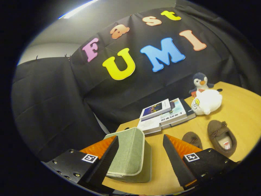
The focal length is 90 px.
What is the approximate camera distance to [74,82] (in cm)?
101.4

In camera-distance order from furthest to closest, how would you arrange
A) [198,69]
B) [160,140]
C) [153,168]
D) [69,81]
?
[69,81]
[198,69]
[160,140]
[153,168]

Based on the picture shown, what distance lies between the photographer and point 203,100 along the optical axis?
36.5 cm

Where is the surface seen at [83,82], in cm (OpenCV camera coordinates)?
(-63.3, -23.1, 105.2)

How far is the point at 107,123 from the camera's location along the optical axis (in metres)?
1.147

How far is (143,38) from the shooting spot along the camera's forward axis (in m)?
0.698

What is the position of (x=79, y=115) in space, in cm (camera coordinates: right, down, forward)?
(-60.0, 22.2, 91.5)

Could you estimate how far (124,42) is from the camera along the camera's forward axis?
0.769m

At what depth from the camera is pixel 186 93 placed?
0.728m

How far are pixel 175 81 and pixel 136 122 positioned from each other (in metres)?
0.576

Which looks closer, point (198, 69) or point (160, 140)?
point (160, 140)

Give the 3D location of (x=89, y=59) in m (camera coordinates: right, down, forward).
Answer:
(-0.518, -0.541, 0.942)

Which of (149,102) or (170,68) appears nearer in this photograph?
(170,68)

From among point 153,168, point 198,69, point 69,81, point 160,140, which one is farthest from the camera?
point 69,81

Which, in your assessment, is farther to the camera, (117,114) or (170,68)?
(117,114)

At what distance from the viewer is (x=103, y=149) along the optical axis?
96 millimetres

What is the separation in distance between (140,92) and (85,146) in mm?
911

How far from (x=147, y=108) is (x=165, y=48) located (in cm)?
66.4

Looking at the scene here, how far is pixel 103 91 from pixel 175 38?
100.9 centimetres

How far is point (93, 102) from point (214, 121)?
1.179 meters

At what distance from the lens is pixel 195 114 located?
0.406 m

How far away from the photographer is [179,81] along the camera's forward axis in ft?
2.377

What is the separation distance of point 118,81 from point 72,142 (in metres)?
0.885
